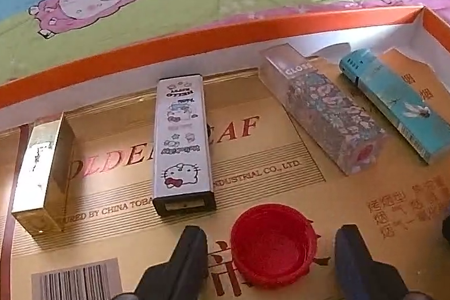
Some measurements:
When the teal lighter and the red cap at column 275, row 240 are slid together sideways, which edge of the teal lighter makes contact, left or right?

left

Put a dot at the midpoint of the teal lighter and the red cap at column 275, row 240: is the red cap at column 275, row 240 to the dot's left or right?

left

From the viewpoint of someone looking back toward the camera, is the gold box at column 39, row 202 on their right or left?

right

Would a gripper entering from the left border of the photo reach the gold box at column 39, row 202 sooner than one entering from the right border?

yes

